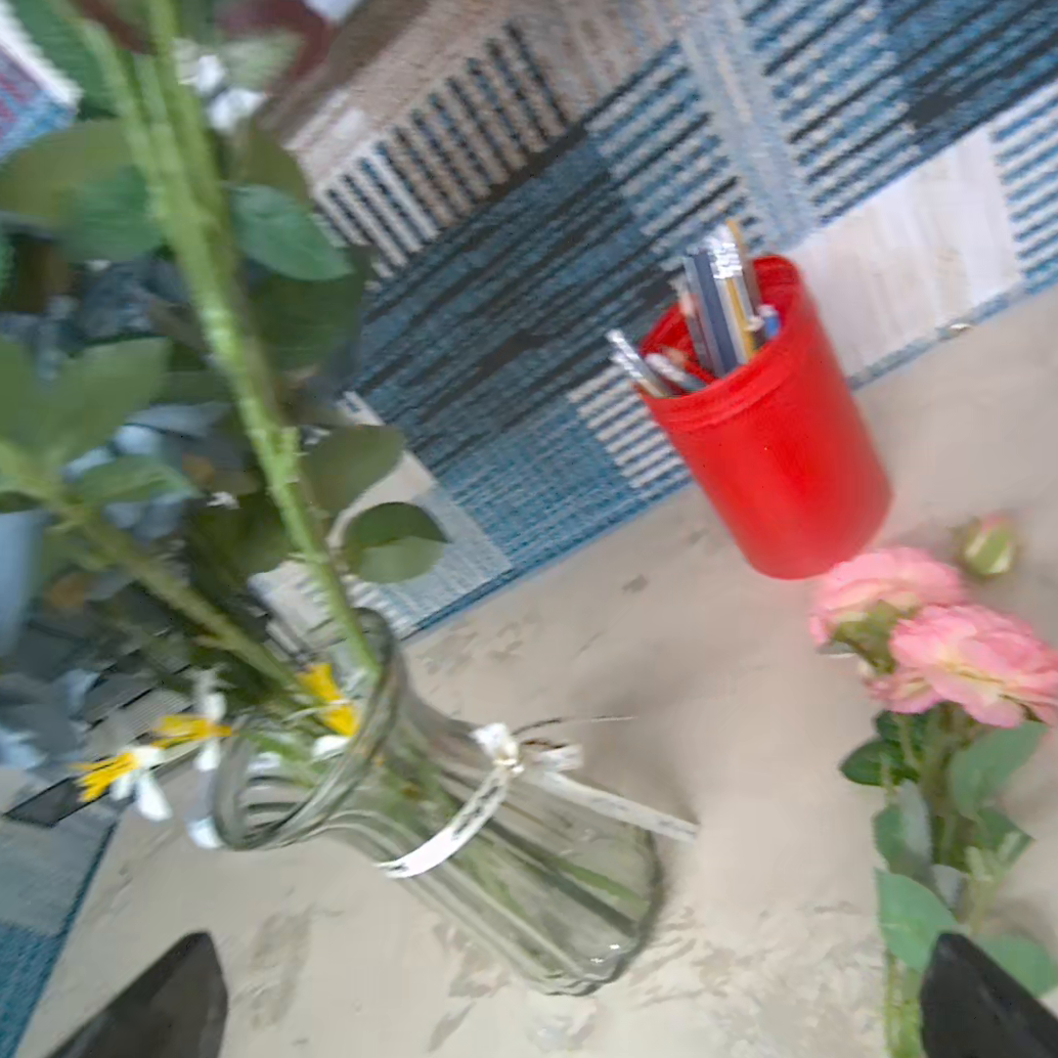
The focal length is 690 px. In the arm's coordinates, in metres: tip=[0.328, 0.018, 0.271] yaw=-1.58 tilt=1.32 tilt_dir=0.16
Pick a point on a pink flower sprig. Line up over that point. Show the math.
Pink flower sprig: at (963, 656)
Where the gripper would land: below the image
Error right in the image: about 0.064 m
Error up in the image: about 0.167 m
Image right, in the arm's axes = (cos(yaw), sin(yaw)) = (cos(-1.58), sin(-1.58)) = (-0.009, -1.000)
Image up, in the arm's axes = (-sin(yaw), cos(yaw)) = (1.000, -0.009)
Move = error right * image right + error up * image up = 0.064 * (-0.009, -1.000) + 0.167 * (1.000, -0.009) = (0.166, -0.066) m
New position = tip + move = (0.328, 0.018) + (0.166, -0.066) = (0.494, -0.048) m
Length of the move = sqrt(0.166^2 + (-0.066)^2) = 0.179 m
Lined up to begin with (within 0.02 m)? 0.179 >= 0.02, so no
